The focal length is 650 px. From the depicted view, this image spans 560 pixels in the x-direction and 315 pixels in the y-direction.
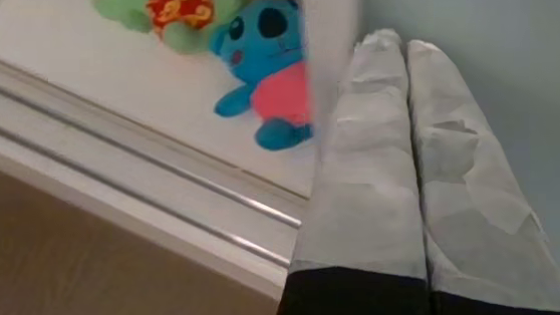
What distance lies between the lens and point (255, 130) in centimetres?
74.1

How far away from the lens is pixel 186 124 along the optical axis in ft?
2.467

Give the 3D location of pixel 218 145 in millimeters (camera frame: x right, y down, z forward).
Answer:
(-68, -14, 741)

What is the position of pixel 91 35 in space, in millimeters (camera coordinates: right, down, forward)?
(-228, -150, 797)

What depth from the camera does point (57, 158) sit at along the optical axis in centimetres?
76.1

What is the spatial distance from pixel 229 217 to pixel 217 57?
192 millimetres

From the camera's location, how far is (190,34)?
28.60 inches

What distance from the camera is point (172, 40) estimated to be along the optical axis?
720mm

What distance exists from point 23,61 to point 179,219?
278 millimetres

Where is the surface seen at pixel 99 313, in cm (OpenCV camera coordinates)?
(-20.4, 17.7, 77.6)

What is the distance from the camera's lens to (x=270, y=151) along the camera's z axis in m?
0.733

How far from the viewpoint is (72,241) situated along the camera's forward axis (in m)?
0.806

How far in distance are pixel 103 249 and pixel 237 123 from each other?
0.734 feet

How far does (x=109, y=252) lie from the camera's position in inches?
31.46

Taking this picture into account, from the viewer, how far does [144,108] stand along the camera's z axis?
0.762 m
